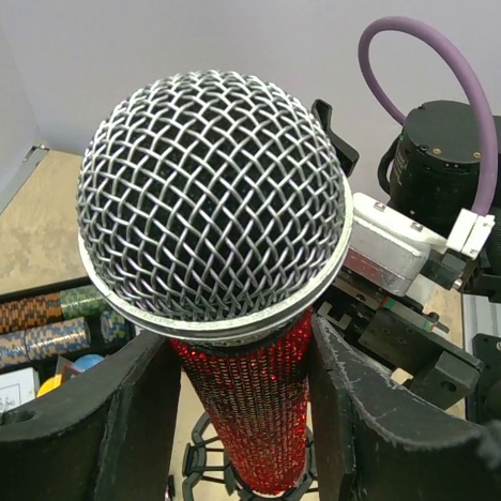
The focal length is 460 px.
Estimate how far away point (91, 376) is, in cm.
9.3
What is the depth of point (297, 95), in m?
0.638
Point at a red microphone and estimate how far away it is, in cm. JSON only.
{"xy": [216, 207], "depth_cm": 7.6}
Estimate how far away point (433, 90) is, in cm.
58.6
